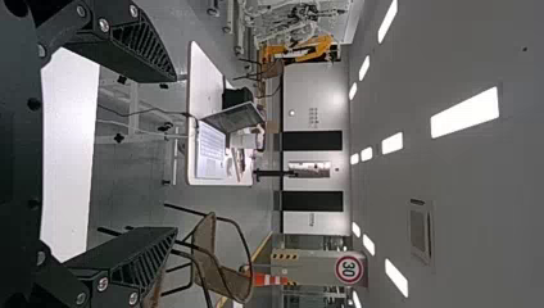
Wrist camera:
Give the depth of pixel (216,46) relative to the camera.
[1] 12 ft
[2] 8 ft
1
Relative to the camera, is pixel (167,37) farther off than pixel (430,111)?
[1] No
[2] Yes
1
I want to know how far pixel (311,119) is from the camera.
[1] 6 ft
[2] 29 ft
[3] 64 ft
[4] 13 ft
2
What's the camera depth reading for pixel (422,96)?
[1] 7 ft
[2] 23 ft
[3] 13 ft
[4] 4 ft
3
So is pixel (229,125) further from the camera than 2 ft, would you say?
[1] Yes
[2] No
1
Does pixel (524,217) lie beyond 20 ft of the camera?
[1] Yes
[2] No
2
